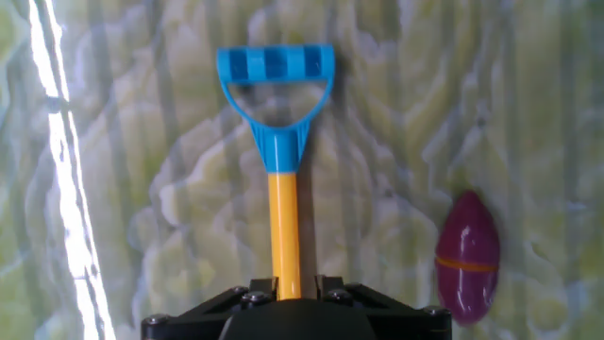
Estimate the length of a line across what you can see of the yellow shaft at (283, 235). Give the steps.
Physical span ≈ 1.8 cm
Edges: (272, 236), (297, 235)
Span in the image = sqrt((297 - 272)^2 + (236 - 235)^2) = 25 px
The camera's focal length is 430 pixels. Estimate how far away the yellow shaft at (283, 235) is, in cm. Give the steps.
Depth = focal length * physical span / span in the image = 430 * 1.8 / 25 = 31.0 cm
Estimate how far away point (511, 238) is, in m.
0.314
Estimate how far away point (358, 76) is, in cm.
29.8
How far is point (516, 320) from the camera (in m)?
0.323
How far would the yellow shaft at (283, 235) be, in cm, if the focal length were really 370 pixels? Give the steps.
Depth = focal length * physical span / span in the image = 370 * 1.8 / 25 = 26.6 cm
